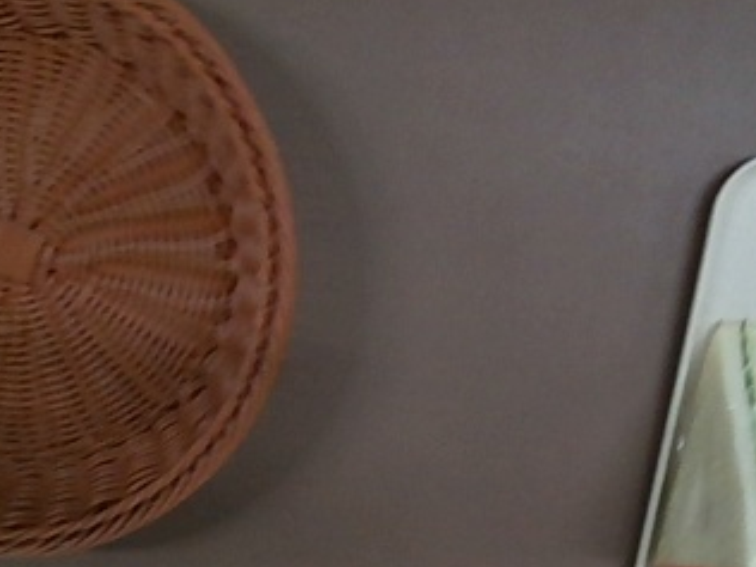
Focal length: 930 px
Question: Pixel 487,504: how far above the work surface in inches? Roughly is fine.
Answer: 0 inches

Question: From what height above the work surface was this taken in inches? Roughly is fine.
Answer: 19 inches

